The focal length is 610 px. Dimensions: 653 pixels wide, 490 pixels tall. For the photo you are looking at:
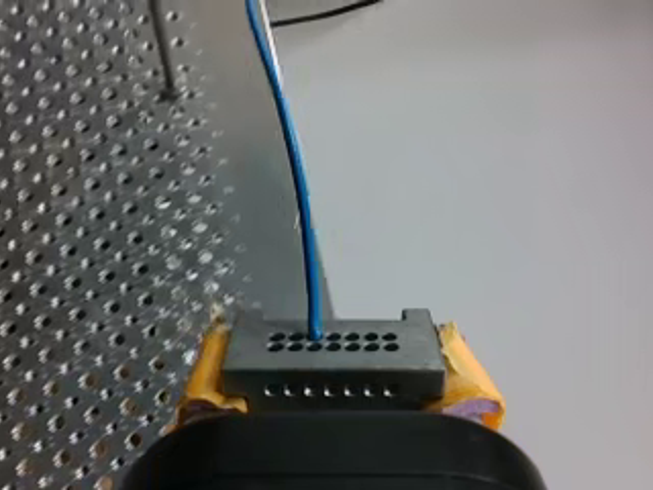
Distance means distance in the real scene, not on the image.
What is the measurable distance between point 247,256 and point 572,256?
0.748 feet

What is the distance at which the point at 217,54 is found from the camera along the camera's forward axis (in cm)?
42.6

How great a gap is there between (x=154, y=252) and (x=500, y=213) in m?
0.238

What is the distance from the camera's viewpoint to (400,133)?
437 mm

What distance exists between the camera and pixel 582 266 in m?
0.436

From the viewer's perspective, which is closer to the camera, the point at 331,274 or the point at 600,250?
the point at 331,274

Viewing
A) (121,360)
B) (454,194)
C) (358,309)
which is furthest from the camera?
(454,194)

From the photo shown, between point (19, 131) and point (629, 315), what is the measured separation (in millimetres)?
428

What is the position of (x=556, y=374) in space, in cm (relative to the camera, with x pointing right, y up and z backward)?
(15.5, -8.8, -41.6)

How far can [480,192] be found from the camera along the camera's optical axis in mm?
436

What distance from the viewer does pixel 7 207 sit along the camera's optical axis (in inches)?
14.99

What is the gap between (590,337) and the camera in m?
0.426

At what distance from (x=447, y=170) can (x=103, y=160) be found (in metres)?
0.233

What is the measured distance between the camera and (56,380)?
0.359 meters

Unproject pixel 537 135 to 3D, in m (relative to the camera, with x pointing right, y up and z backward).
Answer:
(0.154, 0.080, -0.454)

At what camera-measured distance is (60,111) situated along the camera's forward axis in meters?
0.401

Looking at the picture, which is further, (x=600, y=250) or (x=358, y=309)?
(x=600, y=250)

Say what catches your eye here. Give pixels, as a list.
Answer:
- blue cable (294, 172)
- connector (331, 362)
